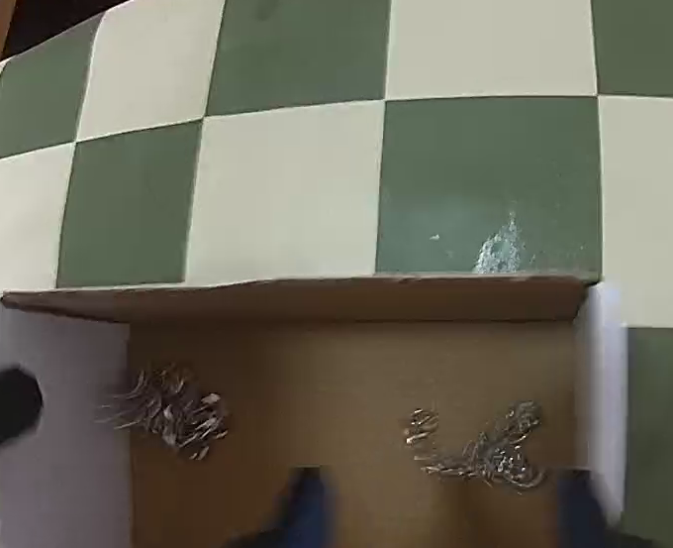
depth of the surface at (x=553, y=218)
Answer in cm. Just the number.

18.4

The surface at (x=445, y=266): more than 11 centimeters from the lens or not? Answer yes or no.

yes

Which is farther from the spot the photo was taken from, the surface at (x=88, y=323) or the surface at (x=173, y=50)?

surface at (x=173, y=50)

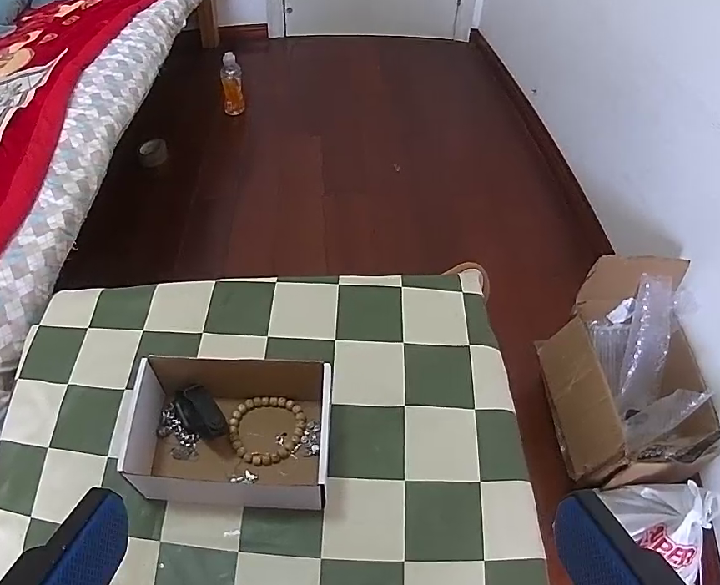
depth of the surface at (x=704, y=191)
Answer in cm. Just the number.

83.2

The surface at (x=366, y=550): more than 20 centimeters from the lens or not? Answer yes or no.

yes

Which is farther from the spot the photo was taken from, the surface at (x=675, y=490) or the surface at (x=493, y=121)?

surface at (x=493, y=121)

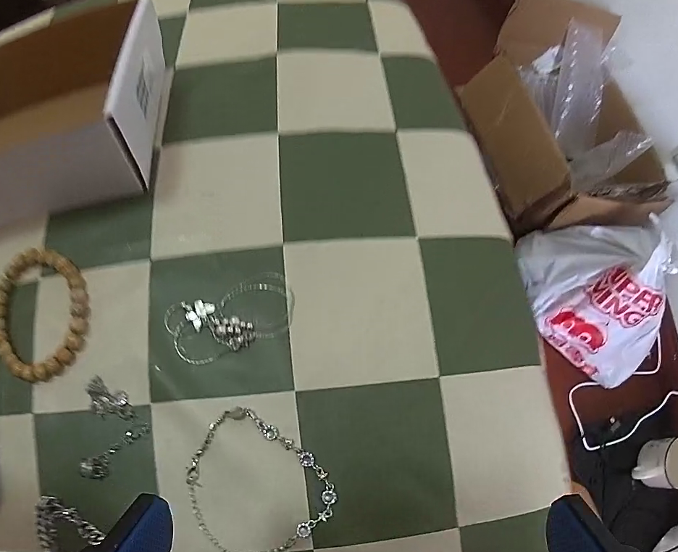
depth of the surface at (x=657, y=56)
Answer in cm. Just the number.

57.6

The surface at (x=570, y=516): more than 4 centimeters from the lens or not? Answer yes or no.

yes

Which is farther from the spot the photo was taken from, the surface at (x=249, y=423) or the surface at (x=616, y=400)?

surface at (x=616, y=400)

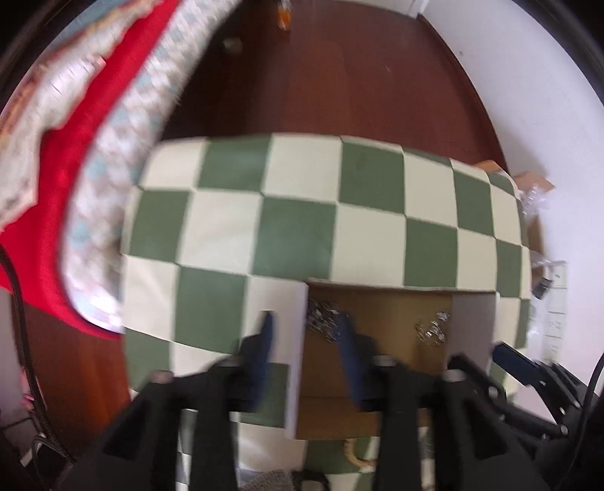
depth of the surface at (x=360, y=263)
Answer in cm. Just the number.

21.2

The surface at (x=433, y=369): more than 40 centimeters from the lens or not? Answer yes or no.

no

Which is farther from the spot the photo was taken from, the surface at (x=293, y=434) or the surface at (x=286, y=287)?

surface at (x=286, y=287)

